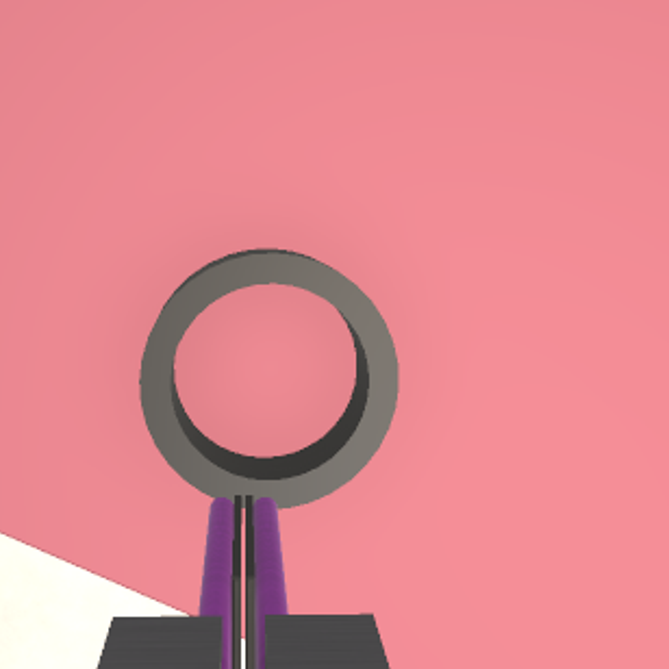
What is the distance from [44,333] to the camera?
0.908 ft

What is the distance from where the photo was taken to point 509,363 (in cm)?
31.2

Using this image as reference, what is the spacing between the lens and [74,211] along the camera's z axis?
0.269 metres

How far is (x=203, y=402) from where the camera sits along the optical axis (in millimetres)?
293

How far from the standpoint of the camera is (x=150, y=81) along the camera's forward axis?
26.4 cm

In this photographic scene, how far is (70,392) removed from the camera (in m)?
0.283

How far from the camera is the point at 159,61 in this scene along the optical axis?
0.864ft
